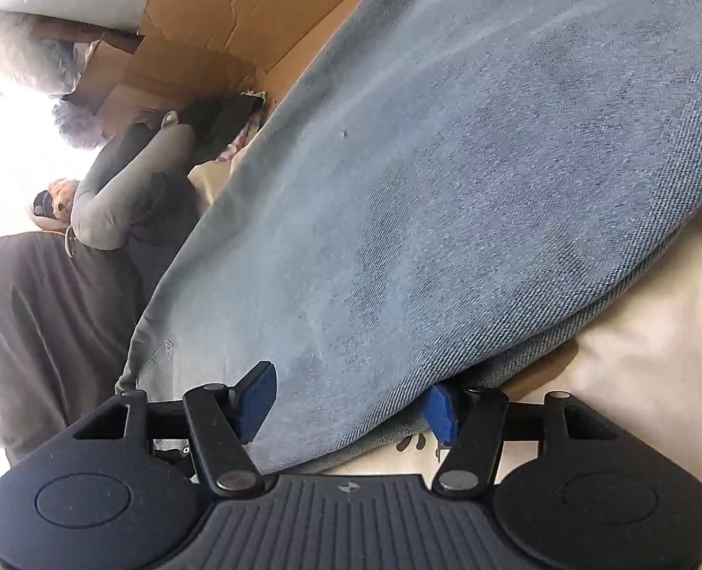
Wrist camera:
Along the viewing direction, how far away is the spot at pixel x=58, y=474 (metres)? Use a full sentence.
The spot at pixel x=58, y=474 has a depth from the camera of 0.048 m.
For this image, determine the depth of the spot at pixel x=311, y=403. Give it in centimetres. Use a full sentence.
Looking through the camera, the spot at pixel x=311, y=403 is about 20.2 cm away.
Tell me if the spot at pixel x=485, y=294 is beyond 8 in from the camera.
No.
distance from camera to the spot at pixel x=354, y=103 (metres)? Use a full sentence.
Relative to the camera, the spot at pixel x=354, y=103 sits at a depth of 0.229 m.
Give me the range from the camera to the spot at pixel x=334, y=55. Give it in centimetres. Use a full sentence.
The spot at pixel x=334, y=55 has a depth from the camera of 23.1 cm.
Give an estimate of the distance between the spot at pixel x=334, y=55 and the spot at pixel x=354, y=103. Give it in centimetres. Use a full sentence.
The spot at pixel x=334, y=55 and the spot at pixel x=354, y=103 sit about 4.5 cm from each other.
